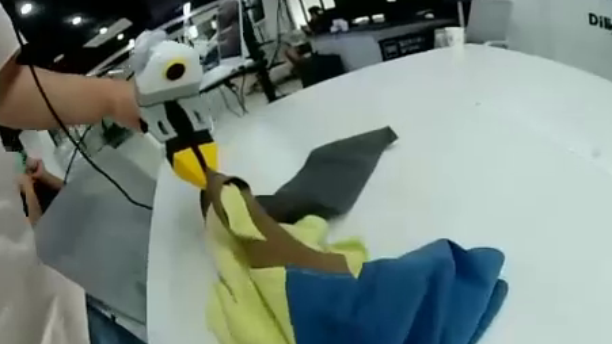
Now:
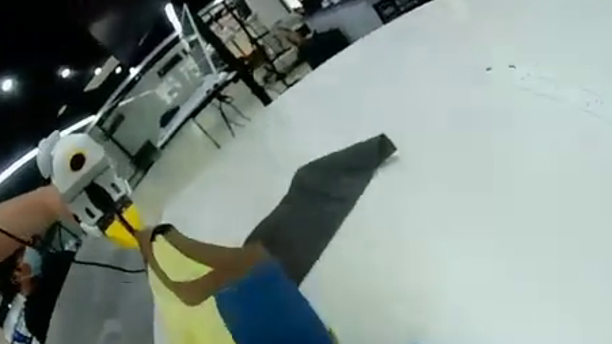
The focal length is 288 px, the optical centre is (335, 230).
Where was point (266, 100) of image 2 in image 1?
[272, 97]
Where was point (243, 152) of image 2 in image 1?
[256, 129]
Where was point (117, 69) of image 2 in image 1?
[119, 35]
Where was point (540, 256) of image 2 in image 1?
[506, 208]
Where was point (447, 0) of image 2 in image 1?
[451, 50]
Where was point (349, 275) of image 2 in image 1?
[368, 209]
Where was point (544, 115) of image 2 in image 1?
[514, 139]
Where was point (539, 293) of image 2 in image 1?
[506, 227]
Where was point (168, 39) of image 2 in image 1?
[175, 22]
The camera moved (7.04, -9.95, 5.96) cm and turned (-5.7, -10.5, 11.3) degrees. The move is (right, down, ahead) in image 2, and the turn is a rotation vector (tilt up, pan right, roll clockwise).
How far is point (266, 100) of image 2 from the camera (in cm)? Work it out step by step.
Match in image 1: (272, 97)
Lens distortion: too large to triangulate
Depth by eye ≈ 88.6 cm
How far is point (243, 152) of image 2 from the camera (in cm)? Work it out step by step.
Match in image 1: (256, 129)
Lens distortion: too large to triangulate
Depth by eye ≈ 54.0 cm
